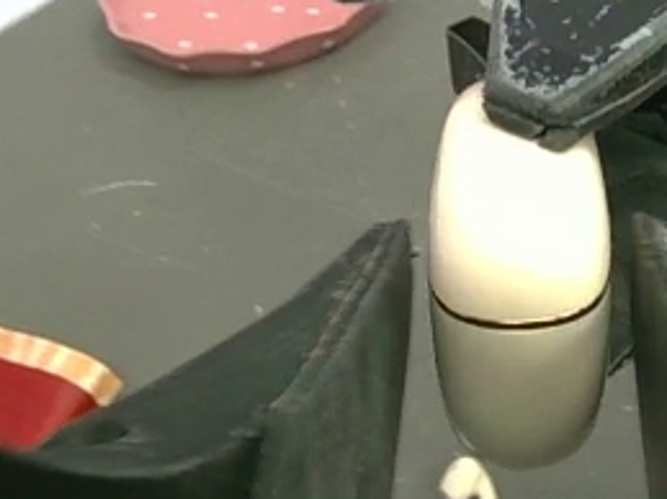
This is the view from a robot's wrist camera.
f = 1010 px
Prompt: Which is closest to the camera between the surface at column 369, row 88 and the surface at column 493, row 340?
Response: The surface at column 493, row 340.

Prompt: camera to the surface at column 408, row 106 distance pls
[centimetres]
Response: Around 58.9 cm.

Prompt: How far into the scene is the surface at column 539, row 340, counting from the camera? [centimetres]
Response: Around 11.7 cm.

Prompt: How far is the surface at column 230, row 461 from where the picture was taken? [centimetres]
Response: Around 7.0 cm.

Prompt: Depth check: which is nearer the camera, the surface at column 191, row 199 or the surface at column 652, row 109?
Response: The surface at column 652, row 109.

